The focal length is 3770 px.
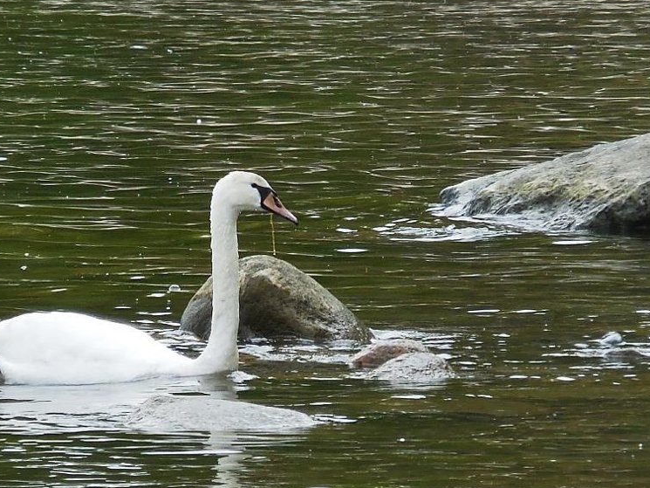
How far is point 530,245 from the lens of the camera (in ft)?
80.5

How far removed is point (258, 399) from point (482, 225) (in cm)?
911

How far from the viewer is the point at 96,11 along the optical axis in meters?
58.5

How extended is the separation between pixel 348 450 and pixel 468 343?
4.15 metres

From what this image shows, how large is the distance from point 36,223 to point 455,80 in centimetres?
1626

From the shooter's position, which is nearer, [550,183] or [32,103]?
[550,183]

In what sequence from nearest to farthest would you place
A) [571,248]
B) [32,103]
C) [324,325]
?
[324,325], [571,248], [32,103]

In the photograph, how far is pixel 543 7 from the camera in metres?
58.5

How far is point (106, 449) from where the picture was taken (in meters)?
14.8

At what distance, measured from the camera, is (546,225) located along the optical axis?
26026mm

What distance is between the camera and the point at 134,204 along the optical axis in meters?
27.7

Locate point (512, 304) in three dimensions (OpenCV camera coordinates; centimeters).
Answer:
(103, 33, 2062)

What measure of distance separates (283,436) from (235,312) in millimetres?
3323

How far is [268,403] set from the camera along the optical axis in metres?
16.9

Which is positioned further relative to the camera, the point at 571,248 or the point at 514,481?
the point at 571,248

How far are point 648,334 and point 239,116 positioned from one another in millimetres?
18372

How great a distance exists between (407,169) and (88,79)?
42.1ft

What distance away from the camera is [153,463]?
1436cm

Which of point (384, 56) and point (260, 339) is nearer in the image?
point (260, 339)

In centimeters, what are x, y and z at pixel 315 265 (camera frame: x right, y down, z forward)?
(-6, 13, 2330)

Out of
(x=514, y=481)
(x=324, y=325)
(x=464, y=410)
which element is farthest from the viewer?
(x=324, y=325)

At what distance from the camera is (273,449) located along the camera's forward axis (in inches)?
579

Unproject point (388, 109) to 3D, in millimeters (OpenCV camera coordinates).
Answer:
(635, -1339, 37621)
